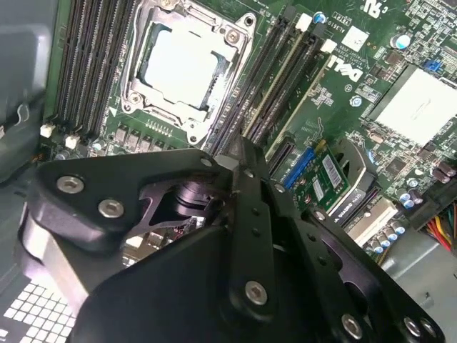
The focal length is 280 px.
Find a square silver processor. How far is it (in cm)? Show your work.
Location: (188, 53)
Opposite edges: (126, 58), (235, 81)
Apparent size = √((235 − 126)² + (81 − 58)²) = 111 px
Physical size ≈ 7.8 cm
Depth = focal length × physical size / apparent size = 280 × 7.8 / 111 = 19.7 cm
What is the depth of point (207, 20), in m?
0.18
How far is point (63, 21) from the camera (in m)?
0.19
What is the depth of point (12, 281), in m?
0.19
